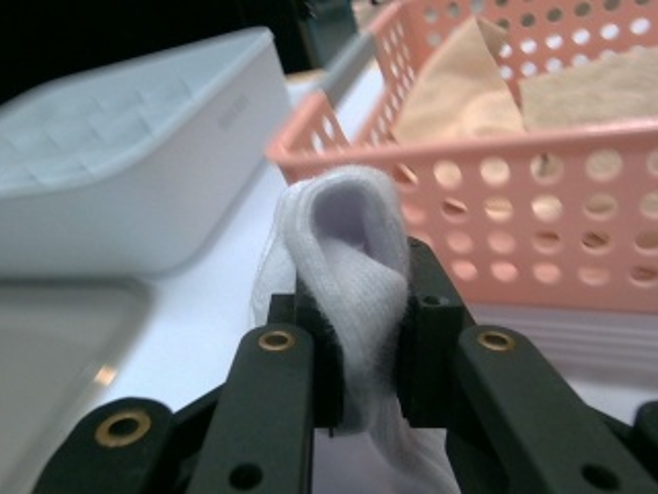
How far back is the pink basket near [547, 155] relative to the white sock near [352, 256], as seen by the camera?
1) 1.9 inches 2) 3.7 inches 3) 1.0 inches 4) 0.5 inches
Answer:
1)
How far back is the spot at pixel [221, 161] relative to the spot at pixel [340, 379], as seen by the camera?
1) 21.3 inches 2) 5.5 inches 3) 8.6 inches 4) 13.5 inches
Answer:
3)
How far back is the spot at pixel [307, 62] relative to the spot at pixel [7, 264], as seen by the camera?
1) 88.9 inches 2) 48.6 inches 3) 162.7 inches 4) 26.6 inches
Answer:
2)
